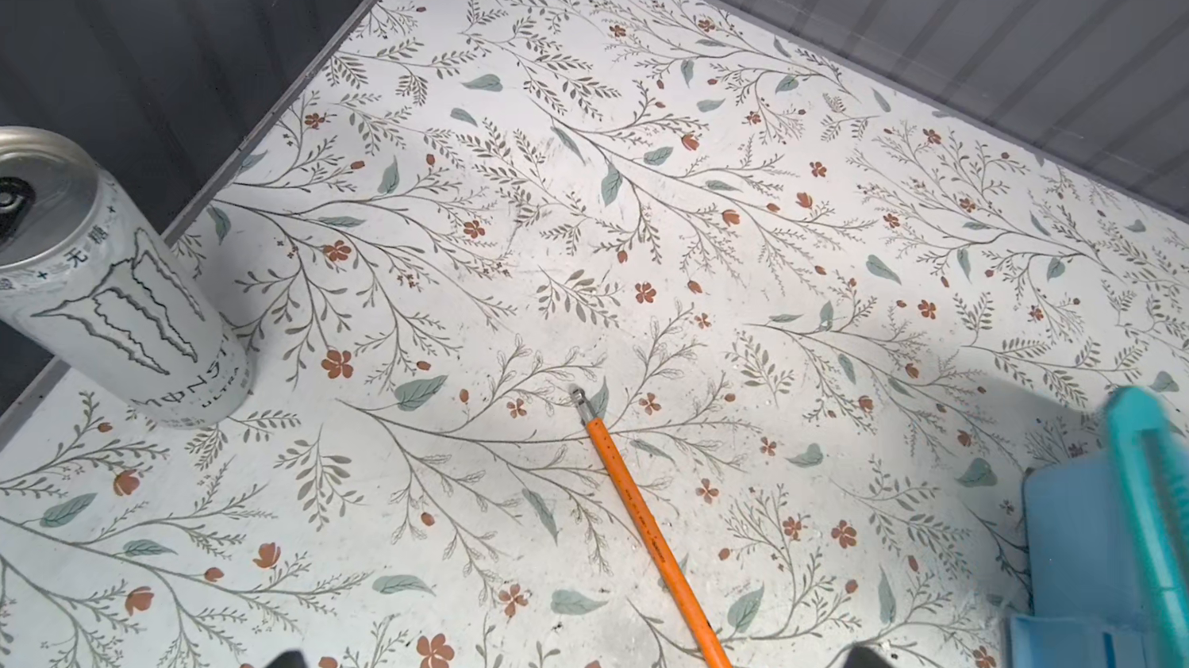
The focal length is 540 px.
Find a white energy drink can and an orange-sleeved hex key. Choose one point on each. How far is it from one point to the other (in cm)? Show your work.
White energy drink can: at (82, 270), depth: about 17.8 cm
Orange-sleeved hex key: at (662, 551), depth: about 30.5 cm
Gap in the image plane: about 24.9 cm
Depth gap = 30.5 - 17.8 = 12.7 cm
Total distance = sqrt(gap in the image plane^2 + depth gap^2) = sqrt(24.9^2 + 12.7^2) = 28.0 cm
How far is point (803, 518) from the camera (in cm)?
33.9
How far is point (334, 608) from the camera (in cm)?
27.3
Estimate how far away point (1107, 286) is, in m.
0.479
